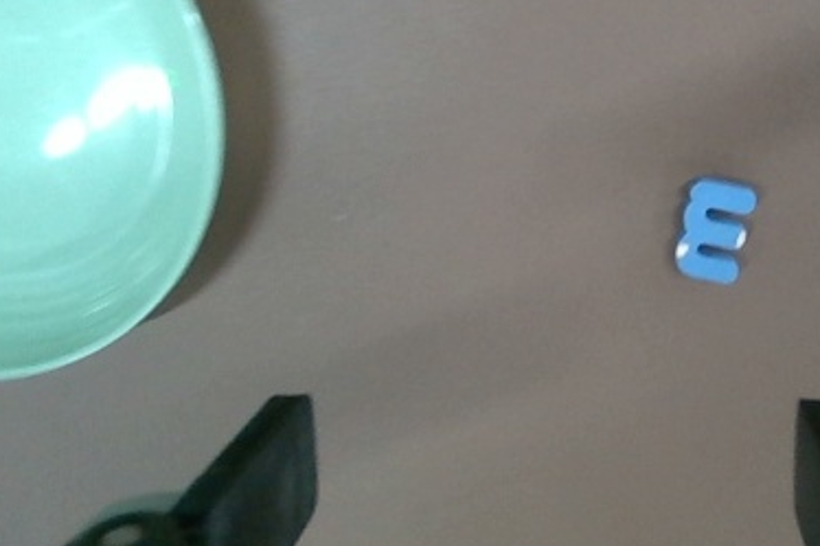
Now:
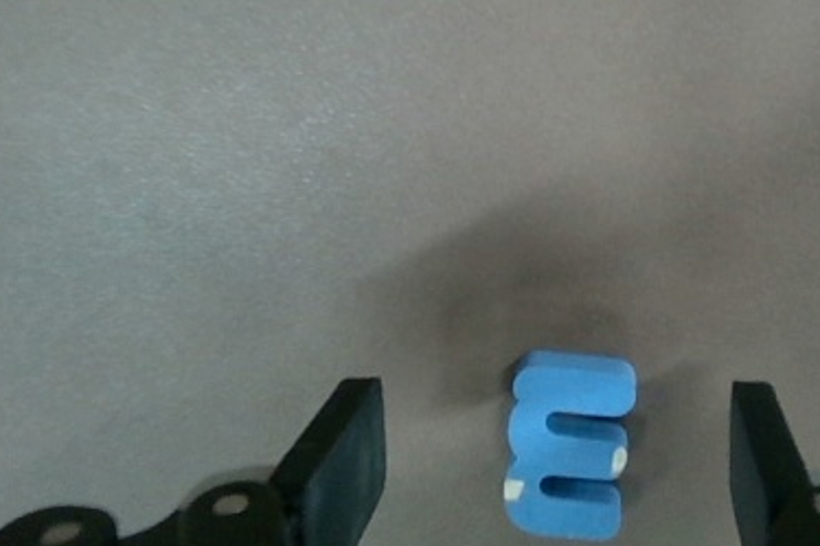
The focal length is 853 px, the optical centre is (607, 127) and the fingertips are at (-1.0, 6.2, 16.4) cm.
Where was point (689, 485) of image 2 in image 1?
[776, 260]
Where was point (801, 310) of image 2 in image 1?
out of view
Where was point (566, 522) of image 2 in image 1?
[708, 271]
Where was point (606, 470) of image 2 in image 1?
[733, 243]
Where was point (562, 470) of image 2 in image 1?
[710, 241]
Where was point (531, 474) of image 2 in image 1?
[693, 242]
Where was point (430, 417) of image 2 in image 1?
[633, 208]
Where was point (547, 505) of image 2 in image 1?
[699, 260]
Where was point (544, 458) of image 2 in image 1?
[702, 233]
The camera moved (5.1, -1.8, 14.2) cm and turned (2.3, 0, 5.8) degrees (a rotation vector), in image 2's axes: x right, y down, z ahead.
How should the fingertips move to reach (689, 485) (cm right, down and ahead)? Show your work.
Match in image 1: (776, 260)
Lens distortion: small
Without the rotation = (776, 260) rotated by (-2.3, 0, -5.8) degrees = (792, 277)
Disparity in y = 277 − 485 = -208 px
Pixels from centre = 277 − 127 = 150 px
Depth = (focal length × move down − pixels from centre × move ahead) ÷ disparity = (853 × (-1.8) − 150 × 14.2) ÷ (-208) = (-1535.4 − 2130) ÷ (-208) = -3665.4 ÷ (-208) = 17.6 cm
Right of the camera = (x − centre x) × depth ÷ focal length = (689 − 607) × 17.6 ÷ 853 = 1.7 cm
Down from the camera = (y − centre y) × depth ÷ focal length = (485 − 127) × 17.6 ÷ 853 = 7.4 cm
From the fingertips = (right, down, depth) − fingertips = (1.7, 7.4, 17.6) − (-1.0, 6.2, 16.4) = (2.7, 1.2, 1.2) cm
Between the fingers? maybe
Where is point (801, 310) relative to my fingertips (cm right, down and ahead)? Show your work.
Match in image 1: out of view, so can't triangulate
Estimated depth ≈ 17.0 cm
Right of the camera = (x − centre x) × depth ÷ focal length = (801 − 607) × 17.0 ÷ 853 = 3.9 cm
Down from the camera = (y − centre y) × depth ÷ focal length = (310 − 127) × 17.0 ÷ 853 = 3.6 cm
From the fingertips = (right, down, depth) − fingertips = (3.9, 3.6, 17.0) − (-1.0, 6.2, 16.4) = (4.9, -2.6, 0.6) cm
Between the fingers? no
